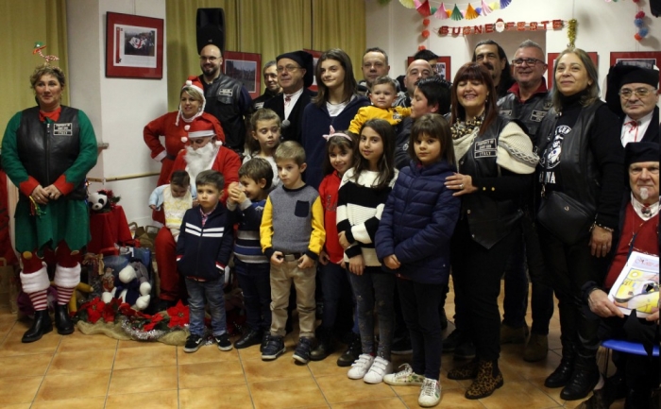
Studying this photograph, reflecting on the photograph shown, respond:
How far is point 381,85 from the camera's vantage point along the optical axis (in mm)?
3486

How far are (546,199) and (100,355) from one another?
2486 mm

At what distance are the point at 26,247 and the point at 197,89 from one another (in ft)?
4.68

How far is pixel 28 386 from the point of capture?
333cm

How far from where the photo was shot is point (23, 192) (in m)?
3.93

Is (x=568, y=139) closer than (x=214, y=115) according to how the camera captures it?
Yes

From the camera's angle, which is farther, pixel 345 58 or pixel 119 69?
pixel 119 69

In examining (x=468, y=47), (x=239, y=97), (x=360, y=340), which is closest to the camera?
(x=360, y=340)

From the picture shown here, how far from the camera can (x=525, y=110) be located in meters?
3.52

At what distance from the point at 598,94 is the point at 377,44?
204 inches

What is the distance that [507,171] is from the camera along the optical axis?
9.66 ft

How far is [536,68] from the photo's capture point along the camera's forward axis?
11.4 feet

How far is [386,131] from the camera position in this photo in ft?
10.5

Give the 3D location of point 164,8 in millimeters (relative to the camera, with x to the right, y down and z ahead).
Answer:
(-1347, -1589, 5535)

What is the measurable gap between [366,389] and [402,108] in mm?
1451

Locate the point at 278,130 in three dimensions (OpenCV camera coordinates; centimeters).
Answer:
(-30, -42, 389)

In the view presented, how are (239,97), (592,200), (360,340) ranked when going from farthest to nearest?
(239,97)
(360,340)
(592,200)

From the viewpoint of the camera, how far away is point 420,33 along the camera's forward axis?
25.2 ft

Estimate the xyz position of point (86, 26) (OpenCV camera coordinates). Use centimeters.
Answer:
(-186, -135, 518)

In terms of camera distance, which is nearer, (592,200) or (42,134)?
(592,200)

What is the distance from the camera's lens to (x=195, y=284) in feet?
12.5

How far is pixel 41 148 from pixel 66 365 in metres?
1.26

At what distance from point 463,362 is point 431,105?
1353 millimetres
